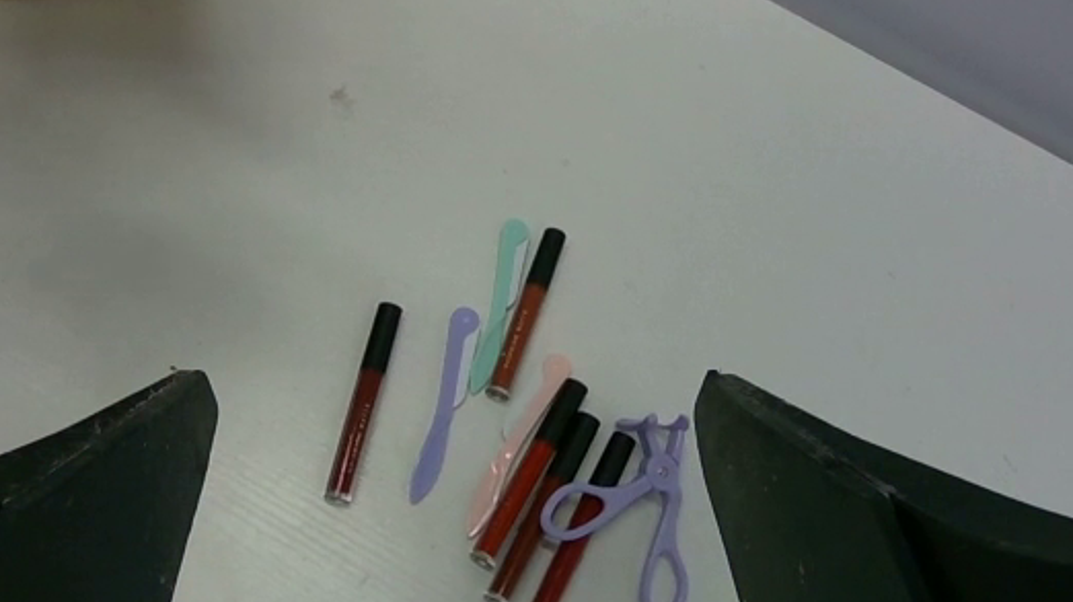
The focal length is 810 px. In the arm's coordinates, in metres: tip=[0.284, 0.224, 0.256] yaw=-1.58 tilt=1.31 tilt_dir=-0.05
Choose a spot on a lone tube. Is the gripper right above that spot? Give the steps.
Lone tube: at (358, 405)
Where the gripper would land: (374, 559)
Gap right in the image ≈ -0.011 m
Gap up in the image ≈ 0.071 m
Image right, in the arm's axes = (cos(yaw), sin(yaw)) = (cos(-1.58), sin(-1.58)) = (-0.009, -1.000)
Image up, in the arm's axes = (-sin(yaw), cos(yaw)) = (1.000, -0.009)
Move = gap right × image right + gap up × image up = -0.011 × (-0.009, -1.000) + 0.071 × (1.000, -0.009) = (0.071, 0.010) m
Goal = tip + move = (0.284, 0.224) + (0.071, 0.010) = (0.355, 0.234) m
Distance to move = √(0.071² + 0.010²) = 0.072 m
Lined up (within 0.02 m)? 0.072 ≥ 0.02, so no
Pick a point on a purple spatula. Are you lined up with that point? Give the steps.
Purple spatula: at (445, 405)
Where the gripper would land: (374, 559)
Gap right in the image ≈ 0.032 m
Gap up in the image ≈ 0.075 m
Image right, in the arm's axes = (cos(yaw), sin(yaw)) = (cos(-1.58), sin(-1.58)) = (-0.009, -1.000)
Image up, in the arm's axes = (-sin(yaw), cos(yaw)) = (1.000, -0.009)
Move = gap right × image right + gap up × image up = 0.032 × (-0.009, -1.000) + 0.075 × (1.000, -0.009) = (0.075, -0.033) m
Goal = tip + move = (0.284, 0.224) + (0.075, -0.033) = (0.359, 0.191) m
Distance to move = √(0.075² + (-0.033)²) = 0.082 m
Lined up (within 0.02 m)? 0.082 ≥ 0.02, so no
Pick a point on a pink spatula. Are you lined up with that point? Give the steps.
Pink spatula: at (519, 442)
Where the gripper would land: (374, 559)
Gap right in the image ≈ 0.070 m
Gap up in the image ≈ 0.058 m
Image right, in the arm's axes = (cos(yaw), sin(yaw)) = (cos(-1.58), sin(-1.58)) = (-0.009, -1.000)
Image up, in the arm's axes = (-sin(yaw), cos(yaw)) = (1.000, -0.009)
Move = gap right × image right + gap up × image up = 0.070 × (-0.009, -1.000) + 0.058 × (1.000, -0.009) = (0.057, -0.071) m
Goal = tip + move = (0.284, 0.224) + (0.057, -0.071) = (0.341, 0.153) m
Distance to move = √(0.057² + (-0.071)²) = 0.091 m
Lined up (within 0.02 m)? 0.091 ≥ 0.02, so no
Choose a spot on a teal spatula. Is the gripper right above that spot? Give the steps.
Teal spatula: at (500, 276)
Where the gripper would land: (374, 559)
Gap right in the image ≈ 0.063 m
Gap up in the image ≈ 0.150 m
Image right, in the arm's axes = (cos(yaw), sin(yaw)) = (cos(-1.58), sin(-1.58)) = (-0.009, -1.000)
Image up, in the arm's axes = (-sin(yaw), cos(yaw)) = (1.000, -0.009)
Move = gap right × image right + gap up × image up = 0.063 × (-0.009, -1.000) + 0.150 × (1.000, -0.009) = (0.149, -0.064) m
Goal = tip + move = (0.284, 0.224) + (0.149, -0.064) = (0.433, 0.160) m
Distance to move = √(0.149² + (-0.064)²) = 0.162 m
Lined up (within 0.02 m)? 0.162 ≥ 0.02, so no
